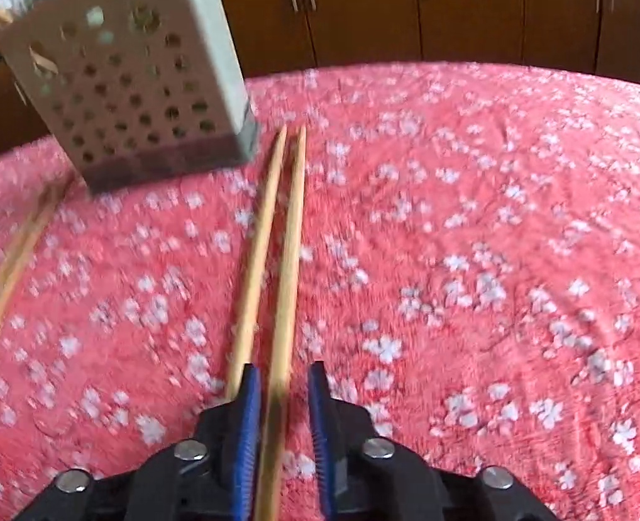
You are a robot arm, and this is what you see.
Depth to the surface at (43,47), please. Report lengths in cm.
Close to 15.4 cm.
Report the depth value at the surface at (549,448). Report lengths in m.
It's roughly 0.106 m from the lens.
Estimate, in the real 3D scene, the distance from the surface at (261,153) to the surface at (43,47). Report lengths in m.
Close to 0.156 m.
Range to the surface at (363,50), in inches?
About 47.9 in from the camera.
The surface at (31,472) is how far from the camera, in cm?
Estimated at 11.6 cm.
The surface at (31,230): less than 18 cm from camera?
no
